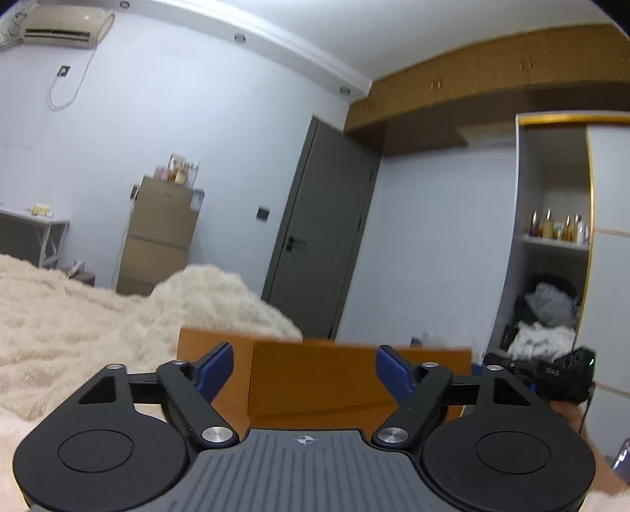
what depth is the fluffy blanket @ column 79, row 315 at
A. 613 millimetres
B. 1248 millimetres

A.

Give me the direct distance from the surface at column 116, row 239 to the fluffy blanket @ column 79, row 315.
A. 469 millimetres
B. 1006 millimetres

B.

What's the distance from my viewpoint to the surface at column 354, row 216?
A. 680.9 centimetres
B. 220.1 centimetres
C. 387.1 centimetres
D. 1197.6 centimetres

B.

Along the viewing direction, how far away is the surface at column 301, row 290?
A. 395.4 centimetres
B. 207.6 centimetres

B.

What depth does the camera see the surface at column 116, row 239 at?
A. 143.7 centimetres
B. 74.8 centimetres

A.

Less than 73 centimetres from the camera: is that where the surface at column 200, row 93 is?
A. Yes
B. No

B.

